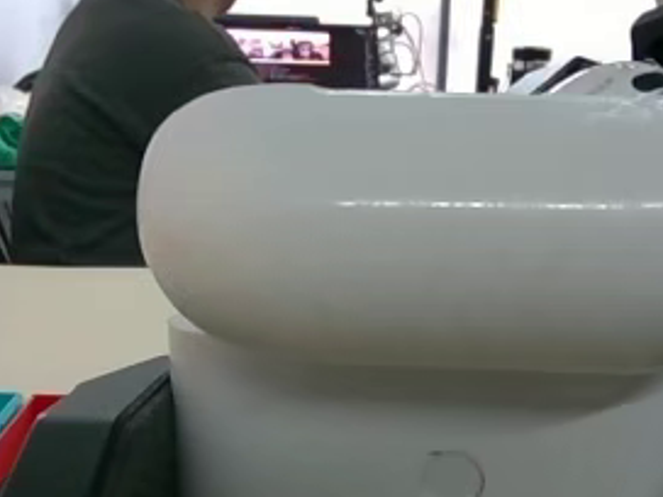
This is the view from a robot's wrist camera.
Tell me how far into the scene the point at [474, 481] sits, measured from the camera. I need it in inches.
about 3.2 inches

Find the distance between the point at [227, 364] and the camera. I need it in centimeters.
about 8.3 centimeters

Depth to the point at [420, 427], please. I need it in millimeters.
about 81 millimeters

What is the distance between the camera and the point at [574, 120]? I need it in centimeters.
about 7.6 centimeters

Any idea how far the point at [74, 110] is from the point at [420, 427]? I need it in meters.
about 1.008 meters

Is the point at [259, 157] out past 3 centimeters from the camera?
yes

